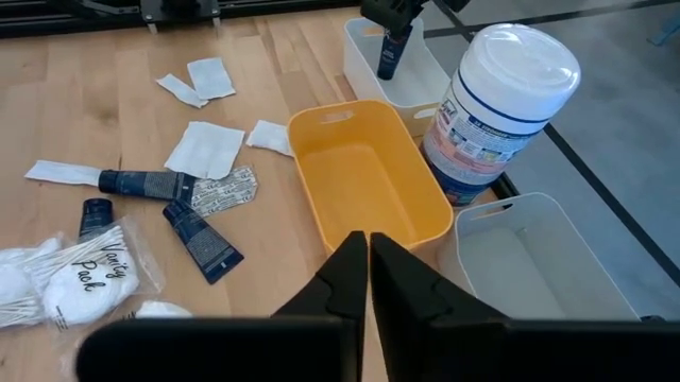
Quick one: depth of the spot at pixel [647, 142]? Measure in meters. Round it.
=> Its depth is about 1.86 meters.
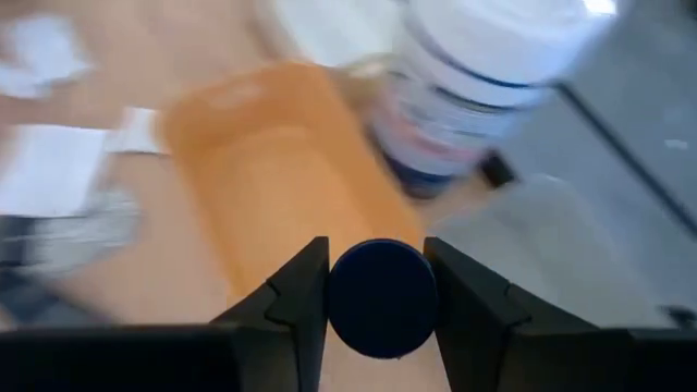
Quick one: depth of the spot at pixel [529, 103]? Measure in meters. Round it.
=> Its depth is about 0.21 meters.
